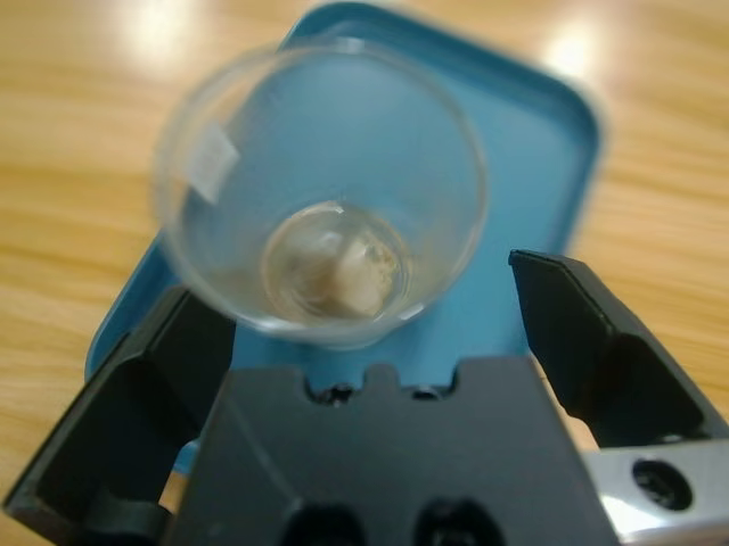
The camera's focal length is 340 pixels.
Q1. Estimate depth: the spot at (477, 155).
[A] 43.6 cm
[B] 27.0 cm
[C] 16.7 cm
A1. [C] 16.7 cm

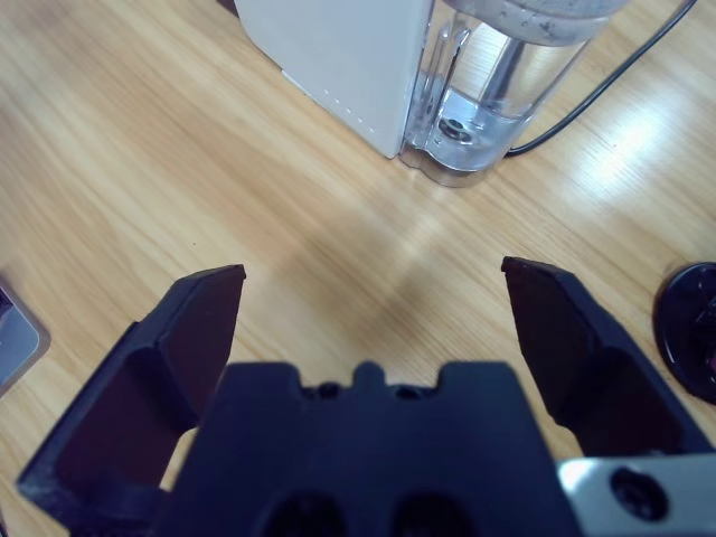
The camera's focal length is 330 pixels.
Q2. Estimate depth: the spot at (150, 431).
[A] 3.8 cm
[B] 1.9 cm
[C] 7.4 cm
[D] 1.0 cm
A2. [C] 7.4 cm

